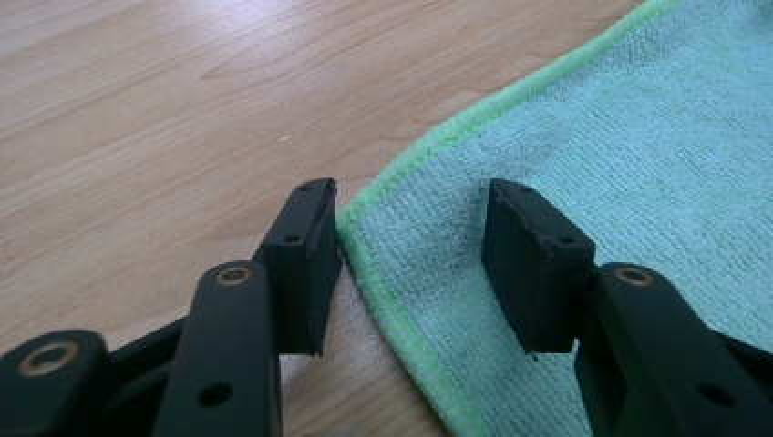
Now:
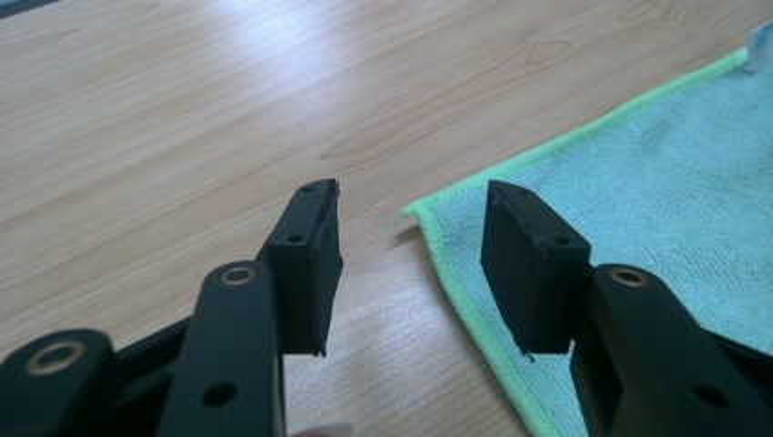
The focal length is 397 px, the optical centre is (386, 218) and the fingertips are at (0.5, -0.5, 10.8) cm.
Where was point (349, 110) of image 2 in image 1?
[247, 14]
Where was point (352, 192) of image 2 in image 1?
[247, 122]
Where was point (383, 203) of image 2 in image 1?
[288, 136]
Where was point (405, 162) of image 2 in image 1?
[321, 82]
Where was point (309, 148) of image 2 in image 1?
[187, 64]
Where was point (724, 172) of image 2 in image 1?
[739, 114]
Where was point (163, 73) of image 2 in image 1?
out of view
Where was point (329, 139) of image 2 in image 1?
[216, 53]
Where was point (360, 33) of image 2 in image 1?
out of view
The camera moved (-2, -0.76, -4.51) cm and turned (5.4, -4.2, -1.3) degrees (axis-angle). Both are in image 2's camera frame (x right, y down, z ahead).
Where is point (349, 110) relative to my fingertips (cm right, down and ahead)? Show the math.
Match in image 1: (247, 14)
Lens distortion: small
With the camera's turn undone = (247, 14) rotated by (-5.4, 4.2, 1.3) degrees = (288, 60)
Disparity in x = 288 - 349 = -61 px
Pixels from centre = 288 - 386 = -98 px
Depth = (focal length * move right - pixels from centre * move ahead) / disparity = (397 * (-2) - (-98) * (-4.51)) / (-61) = (-794 - 441.98) / (-61) = -1235.98 / (-61) = 20.3 cm
Right of the camera = (x - centre x) * depth / focal length = (349 - 386) * 20.3 / 397 = -1.9 cm
Down from the camera = (y - centre y) * depth / focal length = (110 - 218) * 20.3 / 397 = -5.5 cm
From the fingertips = (right, down, depth) - fingertips = (-1.9, -5.5, 20.3) - (0.5, -0.5, 10.8) = (-2.4, -5.0, 9.5) cm
Between the fingers? no
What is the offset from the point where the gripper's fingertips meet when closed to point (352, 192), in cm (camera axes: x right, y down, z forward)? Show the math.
Match in image 1: (247, 122)
Lens distortion: small
With the camera's turn undone = (247, 122) rotated by (-5.4, 4.2, 1.3) degrees = (283, 160)
Disparity in x = 283 - 352 = -69 px
Pixels from centre = 283 - 386 = -103 px
Depth = (focal length * move right - pixels from centre * move ahead) / disparity = (397 * (-2) - (-103) * (-4.51)) / (-69) = (-794 - 464.53) / (-69) = -1258.53 / (-69) = 18.2 cm
Right of the camera = (x - centre x) * depth / focal length = (352 - 386) * 18.2 / 397 = -1.6 cm
Down from the camera = (y - centre y) * depth / focal length = (192 - 218) * 18.2 / 397 = -1.2 cm
From the fingertips = (right, down, depth) - fingertips = (-1.6, -1.2, 18.2) - (0.5, -0.5, 10.8) = (-2.1, -0.7, 7.4) cm
Between the fingers? no
